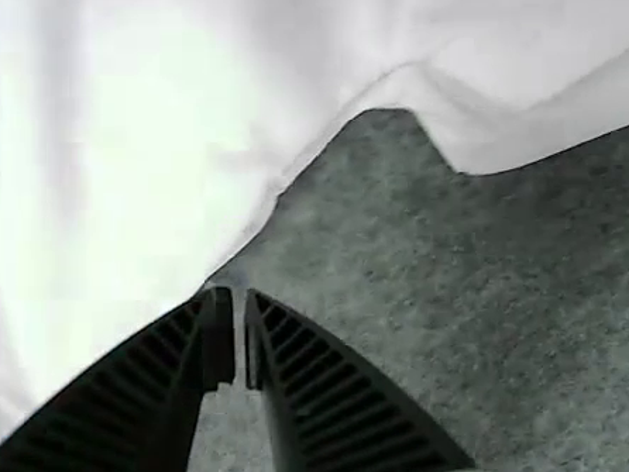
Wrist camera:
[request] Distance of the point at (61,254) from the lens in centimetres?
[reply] 22
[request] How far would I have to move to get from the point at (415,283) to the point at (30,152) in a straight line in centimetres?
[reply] 14
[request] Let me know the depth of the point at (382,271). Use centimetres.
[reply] 23
